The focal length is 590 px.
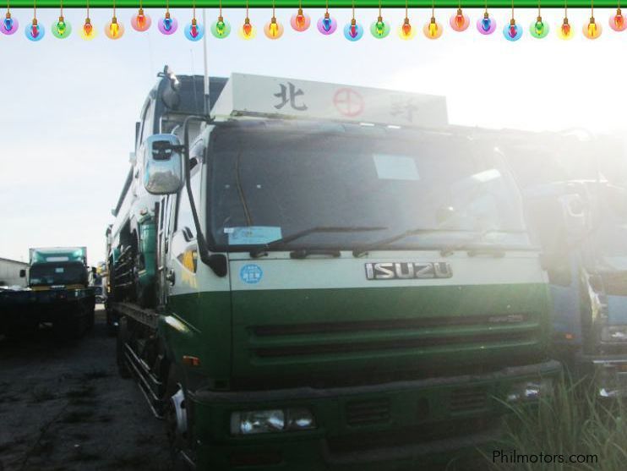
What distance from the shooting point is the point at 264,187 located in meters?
3.30

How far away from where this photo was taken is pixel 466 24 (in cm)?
438

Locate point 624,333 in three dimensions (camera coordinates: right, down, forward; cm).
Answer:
(250, 79, 472)

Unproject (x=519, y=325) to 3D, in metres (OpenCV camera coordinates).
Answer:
(1.23, 0.54, 3.51)

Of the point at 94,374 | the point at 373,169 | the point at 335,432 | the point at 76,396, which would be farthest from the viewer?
the point at 94,374

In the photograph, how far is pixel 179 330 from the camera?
344 centimetres

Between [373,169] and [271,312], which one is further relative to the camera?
[373,169]

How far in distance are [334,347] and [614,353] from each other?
281 cm

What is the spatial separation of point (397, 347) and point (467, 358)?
0.45 metres

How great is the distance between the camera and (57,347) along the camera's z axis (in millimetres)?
12250

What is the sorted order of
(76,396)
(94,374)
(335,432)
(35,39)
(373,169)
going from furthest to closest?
1. (94,374)
2. (76,396)
3. (35,39)
4. (373,169)
5. (335,432)

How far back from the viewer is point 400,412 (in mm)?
3055

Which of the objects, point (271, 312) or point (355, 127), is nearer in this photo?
point (271, 312)

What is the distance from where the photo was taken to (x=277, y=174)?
3371 mm

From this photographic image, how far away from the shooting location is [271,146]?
11.4 feet

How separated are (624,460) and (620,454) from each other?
0.05 meters

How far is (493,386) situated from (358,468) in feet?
3.00

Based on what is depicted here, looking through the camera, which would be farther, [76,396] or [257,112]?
[76,396]

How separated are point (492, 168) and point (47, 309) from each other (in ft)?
35.3

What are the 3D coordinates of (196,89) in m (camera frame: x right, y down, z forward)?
(-1.16, -1.45, 5.80)

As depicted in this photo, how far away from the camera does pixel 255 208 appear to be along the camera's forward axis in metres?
3.22

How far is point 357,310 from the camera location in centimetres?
309

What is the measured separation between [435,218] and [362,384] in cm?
108
